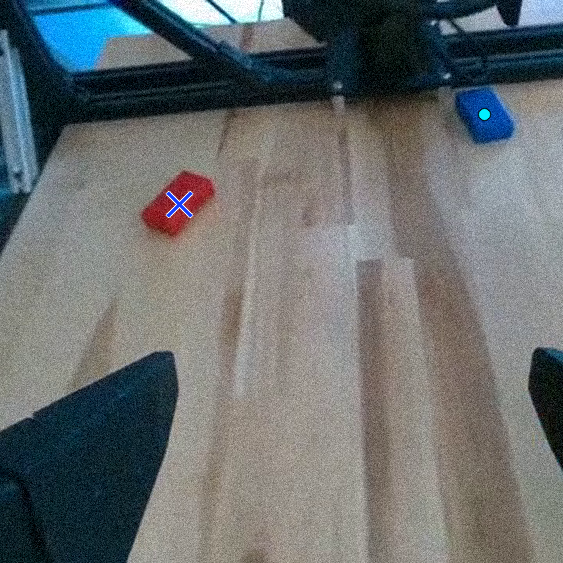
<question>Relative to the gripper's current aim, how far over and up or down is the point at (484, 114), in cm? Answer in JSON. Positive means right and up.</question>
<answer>{"right_cm": 14.3, "up_cm": 3.6}</answer>
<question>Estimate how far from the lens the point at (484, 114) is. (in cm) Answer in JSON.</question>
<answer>{"result_cm": 46.8}</answer>
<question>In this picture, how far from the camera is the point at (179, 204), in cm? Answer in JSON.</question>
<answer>{"result_cm": 43.9}</answer>
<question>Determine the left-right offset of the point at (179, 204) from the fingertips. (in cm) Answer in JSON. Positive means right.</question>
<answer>{"right_cm": -13.1}</answer>
